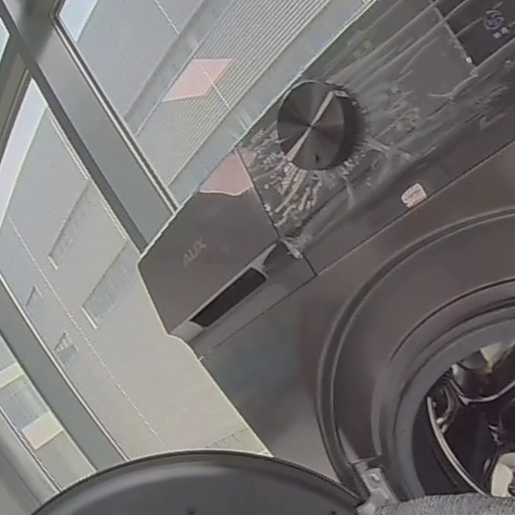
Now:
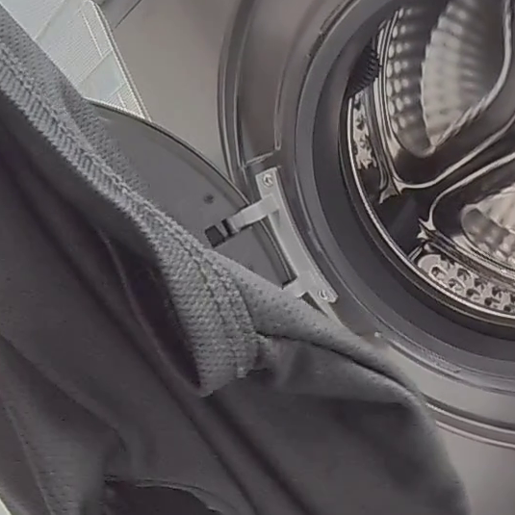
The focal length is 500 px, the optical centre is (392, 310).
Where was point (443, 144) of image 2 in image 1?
[500, 363]
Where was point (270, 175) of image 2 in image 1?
[375, 473]
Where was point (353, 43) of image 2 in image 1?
[434, 380]
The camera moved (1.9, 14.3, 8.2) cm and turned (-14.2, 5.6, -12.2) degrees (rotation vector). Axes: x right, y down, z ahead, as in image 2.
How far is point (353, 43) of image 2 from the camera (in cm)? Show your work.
Match in image 1: (434, 380)
Lens distortion: too large to triangulate
Depth ≈ 31.8 cm
